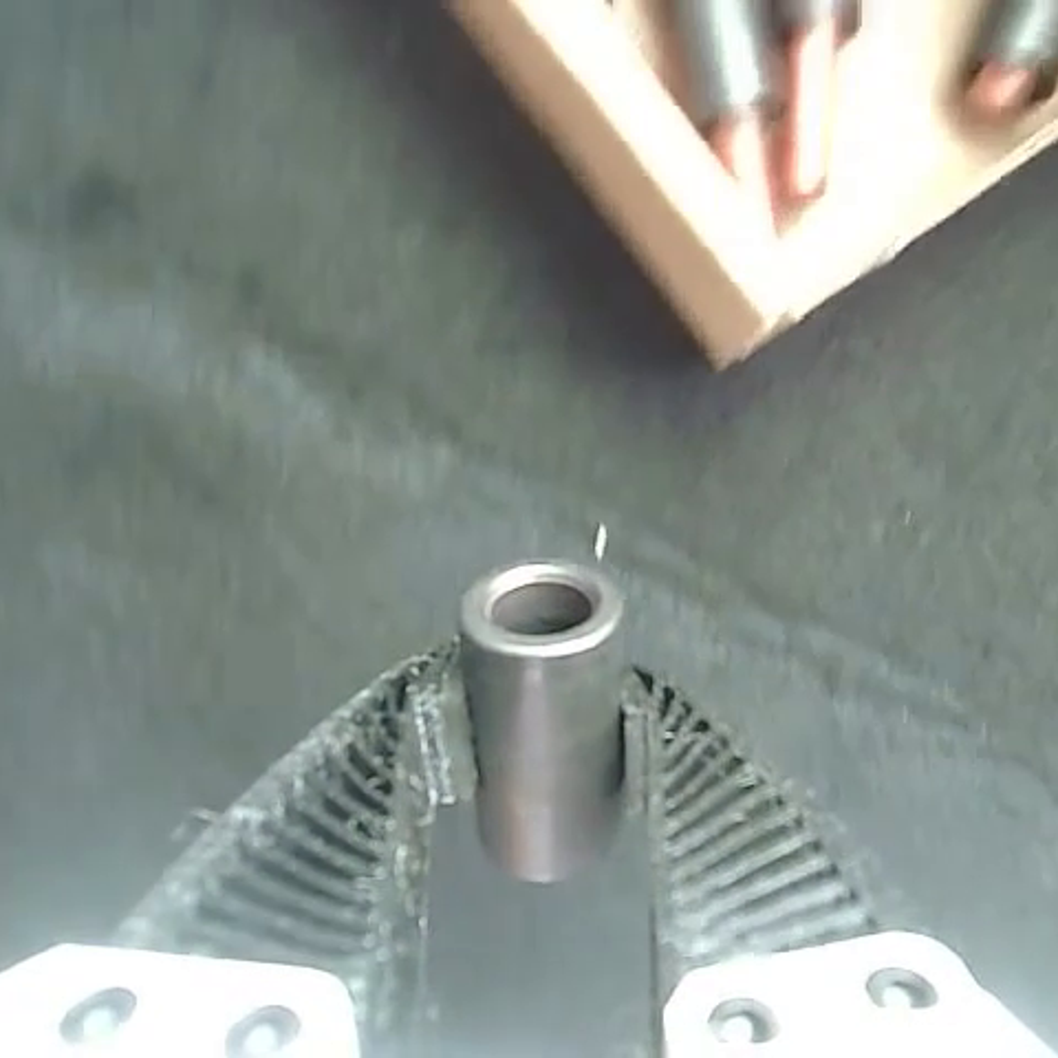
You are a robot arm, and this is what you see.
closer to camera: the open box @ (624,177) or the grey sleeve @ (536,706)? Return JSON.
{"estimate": "grey sleeve"}

